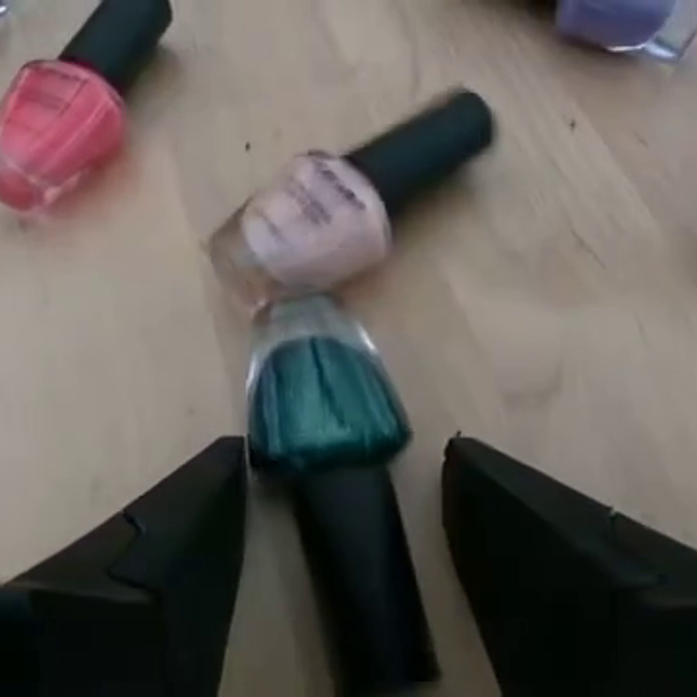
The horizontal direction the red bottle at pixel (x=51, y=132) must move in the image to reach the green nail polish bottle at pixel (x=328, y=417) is right.
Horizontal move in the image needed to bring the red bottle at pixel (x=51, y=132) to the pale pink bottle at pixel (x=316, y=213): right.
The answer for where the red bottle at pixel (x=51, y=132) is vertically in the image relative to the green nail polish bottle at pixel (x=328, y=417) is up.
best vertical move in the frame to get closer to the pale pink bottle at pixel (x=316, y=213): up
